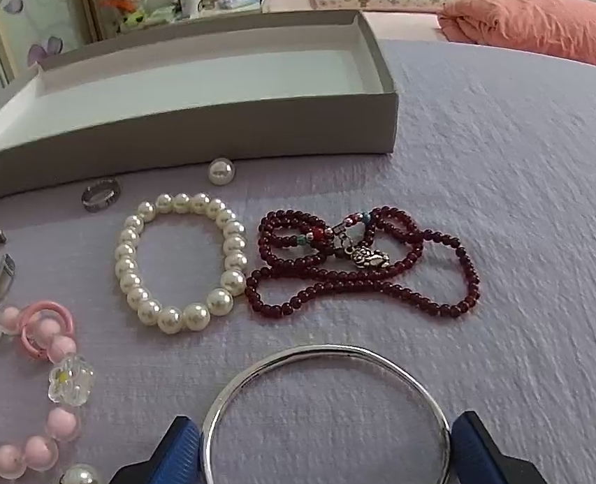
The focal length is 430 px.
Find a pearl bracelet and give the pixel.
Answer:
(177, 273)

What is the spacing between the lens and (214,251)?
17.7cm

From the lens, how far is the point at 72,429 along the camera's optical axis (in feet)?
0.383

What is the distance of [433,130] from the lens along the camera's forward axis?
9.48 inches

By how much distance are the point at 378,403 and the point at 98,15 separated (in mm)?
2296

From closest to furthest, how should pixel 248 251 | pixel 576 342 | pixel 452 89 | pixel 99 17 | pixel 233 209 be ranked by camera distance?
pixel 576 342
pixel 248 251
pixel 233 209
pixel 452 89
pixel 99 17

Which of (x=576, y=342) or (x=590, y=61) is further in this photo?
(x=590, y=61)

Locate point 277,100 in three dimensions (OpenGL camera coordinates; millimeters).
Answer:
(-10, 68, -199)

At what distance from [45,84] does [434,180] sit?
0.397m

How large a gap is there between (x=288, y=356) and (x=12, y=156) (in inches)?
8.09

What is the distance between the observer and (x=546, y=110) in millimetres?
267

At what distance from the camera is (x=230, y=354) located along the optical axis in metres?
0.140

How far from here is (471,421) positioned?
9.7cm

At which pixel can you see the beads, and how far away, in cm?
(363, 268), 16.1 cm

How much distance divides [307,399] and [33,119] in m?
0.354

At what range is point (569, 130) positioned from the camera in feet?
0.808

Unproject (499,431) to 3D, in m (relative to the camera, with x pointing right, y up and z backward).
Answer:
(0.061, -0.056, -0.111)

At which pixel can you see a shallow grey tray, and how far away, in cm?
[161,135], 21.1 cm

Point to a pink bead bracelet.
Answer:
(6, 391)

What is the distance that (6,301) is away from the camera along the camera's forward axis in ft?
0.552

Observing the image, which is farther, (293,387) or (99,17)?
(99,17)

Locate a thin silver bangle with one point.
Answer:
[328,457]

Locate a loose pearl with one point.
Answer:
[221,172]
